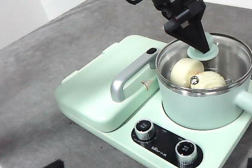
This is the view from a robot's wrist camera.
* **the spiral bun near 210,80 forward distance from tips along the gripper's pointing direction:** 29.1 centimeters
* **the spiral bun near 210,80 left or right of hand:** Right
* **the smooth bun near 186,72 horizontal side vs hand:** Right
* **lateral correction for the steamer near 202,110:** Right
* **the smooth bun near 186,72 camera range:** 44.1 centimeters
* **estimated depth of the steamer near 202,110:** 39.8 centimeters
